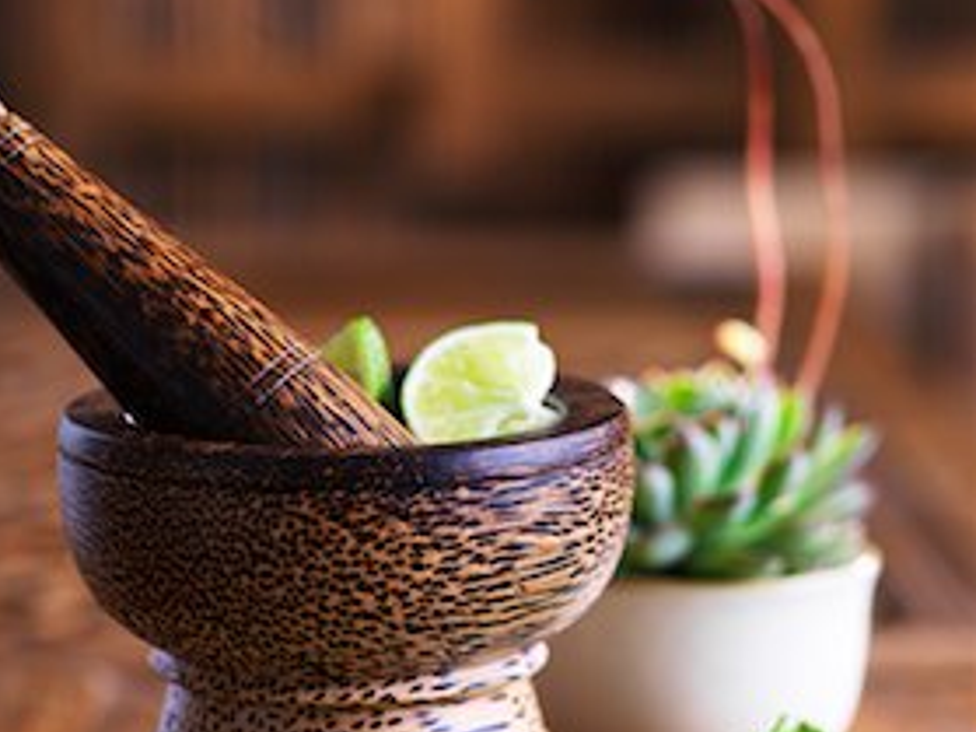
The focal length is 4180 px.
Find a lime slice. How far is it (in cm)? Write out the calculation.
Position in the image: (481, 383)
Endpoints: (404, 408), (554, 362)
Span in the image = sqrt((554 - 404)**2 + (408 - 362)**2) = 157 px
True span ~ 3.3 cm
Distance = focal length * true span / span in the image = 4180 * 3.3 / 157 = 87.9 cm
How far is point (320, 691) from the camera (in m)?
0.850
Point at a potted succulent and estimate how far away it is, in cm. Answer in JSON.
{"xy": [736, 460], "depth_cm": 99.9}
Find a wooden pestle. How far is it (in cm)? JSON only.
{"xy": [113, 274], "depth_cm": 85.6}
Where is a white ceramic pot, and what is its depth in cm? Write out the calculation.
Position in the image: (708, 663)
Endpoints: (543, 705), (869, 625)
Span in the image = sqrt((869 - 543)**2 + (705 - 625)**2) = 336 px
True span ~ 7.9 cm
Distance = focal length * true span / span in the image = 4180 * 7.9 / 336 = 98.3 cm
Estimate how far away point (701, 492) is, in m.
0.993
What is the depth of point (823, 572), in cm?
99.2
